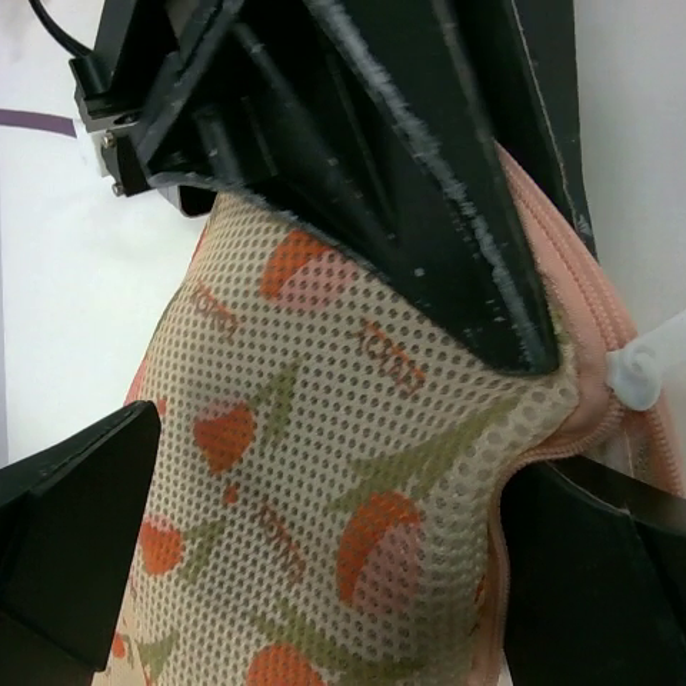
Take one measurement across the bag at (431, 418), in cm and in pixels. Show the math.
Real size ≈ 11.6 cm
Opposite edges: (163, 418), (668, 418)
Apparent size = 668 - 163 = 505 px
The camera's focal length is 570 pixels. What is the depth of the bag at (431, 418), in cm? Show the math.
Depth = focal length * real size / apparent size = 570 * 11.6 / 505 = 13.1 cm
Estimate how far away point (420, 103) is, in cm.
9.6
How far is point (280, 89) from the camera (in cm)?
11.8
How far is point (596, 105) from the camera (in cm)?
13.8
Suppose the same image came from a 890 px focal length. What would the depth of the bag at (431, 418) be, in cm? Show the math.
Depth = focal length * real size / apparent size = 890 * 11.6 / 505 = 20.4 cm
